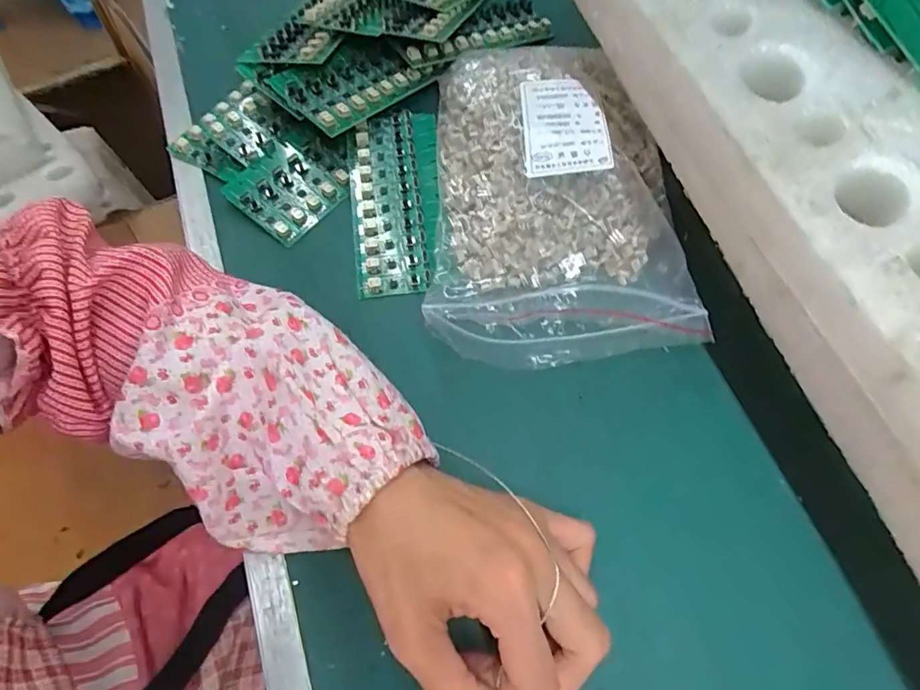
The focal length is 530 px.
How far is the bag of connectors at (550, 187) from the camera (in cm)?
32.9
